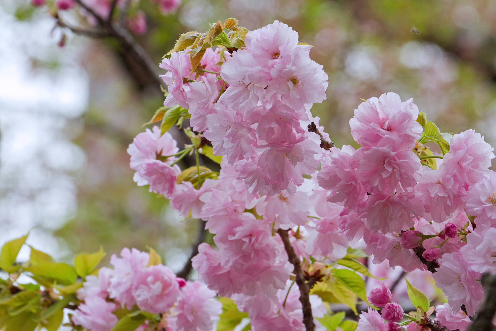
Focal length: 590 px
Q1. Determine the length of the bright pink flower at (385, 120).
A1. The object referred to as the bright pink flower at (385, 120) is roughly 3.6 cm long.

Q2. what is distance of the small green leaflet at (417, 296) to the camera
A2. The depth of the small green leaflet at (417, 296) is 35.3 cm.

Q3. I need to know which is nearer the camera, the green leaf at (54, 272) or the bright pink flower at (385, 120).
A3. For the green leaf at (54, 272) versus the bright pink flower at (385, 120), closer to the camera is the bright pink flower.

